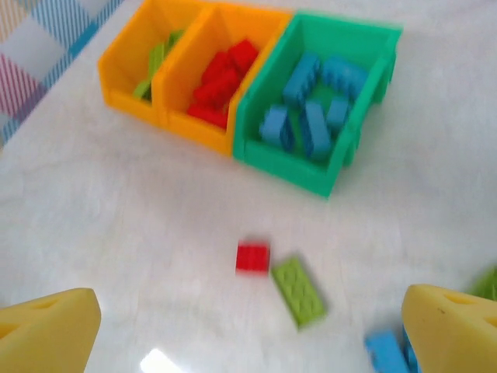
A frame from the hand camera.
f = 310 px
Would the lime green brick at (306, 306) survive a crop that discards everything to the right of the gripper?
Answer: no
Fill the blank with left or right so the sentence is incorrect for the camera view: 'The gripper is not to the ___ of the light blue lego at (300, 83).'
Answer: left
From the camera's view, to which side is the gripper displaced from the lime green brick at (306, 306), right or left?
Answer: left
